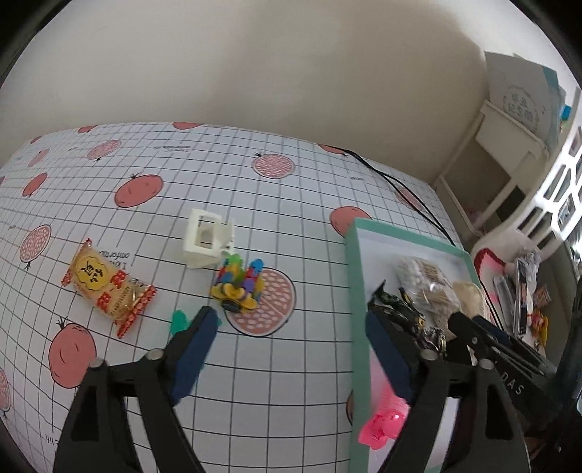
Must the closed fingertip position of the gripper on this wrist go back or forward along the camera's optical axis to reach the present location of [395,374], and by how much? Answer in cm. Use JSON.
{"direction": "back", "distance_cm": 5.9}

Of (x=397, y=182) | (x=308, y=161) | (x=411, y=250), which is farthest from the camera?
(x=397, y=182)

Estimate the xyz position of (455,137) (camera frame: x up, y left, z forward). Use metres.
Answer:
(0.294, -0.433, 0.408)

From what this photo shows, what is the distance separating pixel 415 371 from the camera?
6.2 cm

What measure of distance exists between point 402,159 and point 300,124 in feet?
0.911

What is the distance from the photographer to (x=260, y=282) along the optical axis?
0.605ft

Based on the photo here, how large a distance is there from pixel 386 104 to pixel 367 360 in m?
0.497

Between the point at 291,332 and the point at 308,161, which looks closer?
the point at 291,332

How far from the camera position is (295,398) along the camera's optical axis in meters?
0.153

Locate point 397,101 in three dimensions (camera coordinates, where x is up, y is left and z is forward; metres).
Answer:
(0.332, -0.239, 0.376)

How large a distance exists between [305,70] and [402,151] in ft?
1.005

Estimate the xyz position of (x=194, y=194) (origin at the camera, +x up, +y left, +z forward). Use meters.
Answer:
(0.069, 0.118, 0.254)

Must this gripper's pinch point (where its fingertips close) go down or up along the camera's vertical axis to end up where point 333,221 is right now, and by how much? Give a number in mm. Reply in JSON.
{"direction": "up", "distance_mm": 72}

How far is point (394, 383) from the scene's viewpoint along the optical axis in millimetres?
70

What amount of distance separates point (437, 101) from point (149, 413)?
629 mm

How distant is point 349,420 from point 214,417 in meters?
0.112

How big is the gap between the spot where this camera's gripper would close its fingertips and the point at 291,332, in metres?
0.068

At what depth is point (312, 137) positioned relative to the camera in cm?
47.2

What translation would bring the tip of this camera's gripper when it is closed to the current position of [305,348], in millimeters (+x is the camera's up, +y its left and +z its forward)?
(-51, -13, 50)

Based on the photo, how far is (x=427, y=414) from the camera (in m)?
0.041

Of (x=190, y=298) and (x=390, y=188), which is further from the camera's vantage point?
(x=390, y=188)

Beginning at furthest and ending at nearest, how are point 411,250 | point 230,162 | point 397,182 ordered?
point 397,182
point 230,162
point 411,250

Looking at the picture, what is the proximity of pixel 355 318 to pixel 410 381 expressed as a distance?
0.140m

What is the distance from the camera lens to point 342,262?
0.246m

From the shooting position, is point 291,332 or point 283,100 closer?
point 291,332

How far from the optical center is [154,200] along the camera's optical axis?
0.233 m

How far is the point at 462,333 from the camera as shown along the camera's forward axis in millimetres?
137
